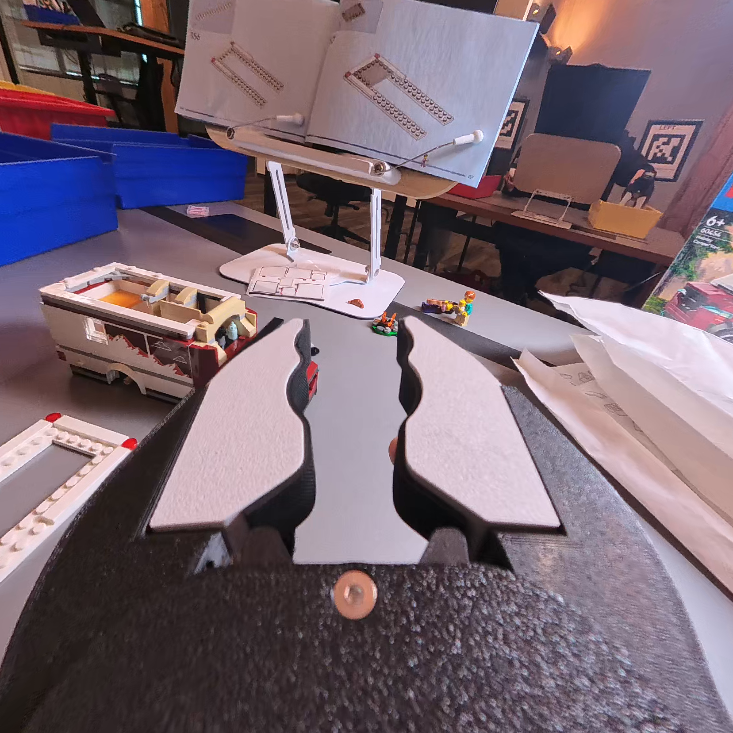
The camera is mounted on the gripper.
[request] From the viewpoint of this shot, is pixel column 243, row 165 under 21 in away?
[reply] no
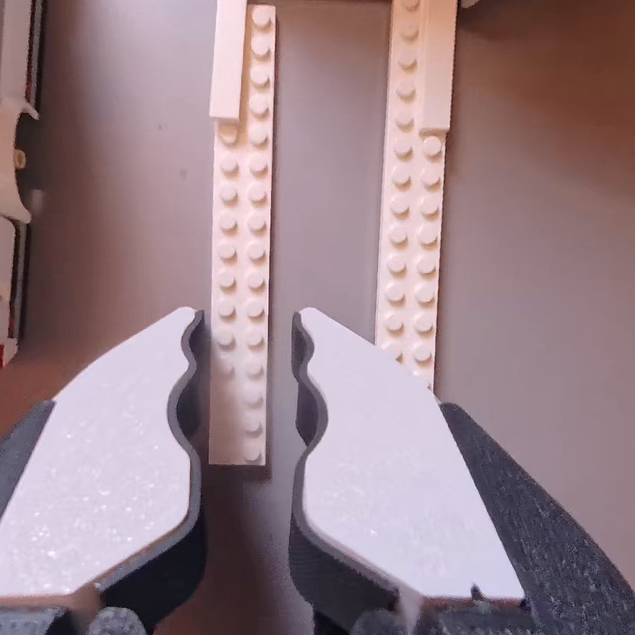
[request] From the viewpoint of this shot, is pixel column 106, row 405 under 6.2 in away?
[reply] yes
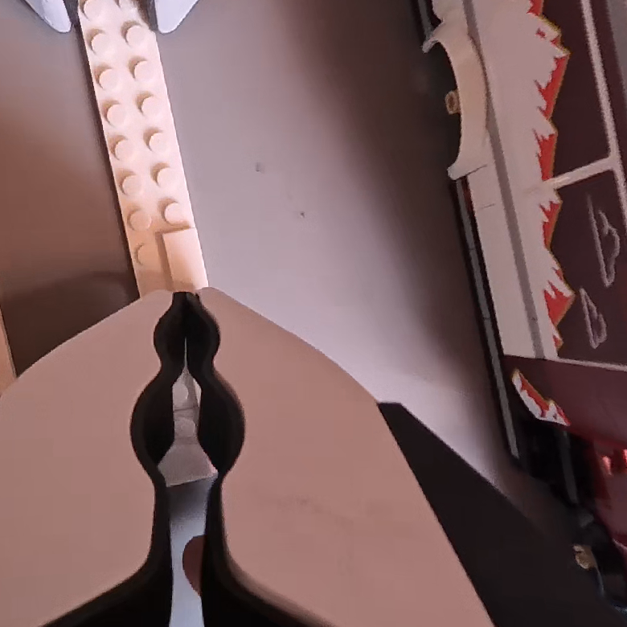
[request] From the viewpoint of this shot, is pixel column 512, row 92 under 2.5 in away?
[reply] no
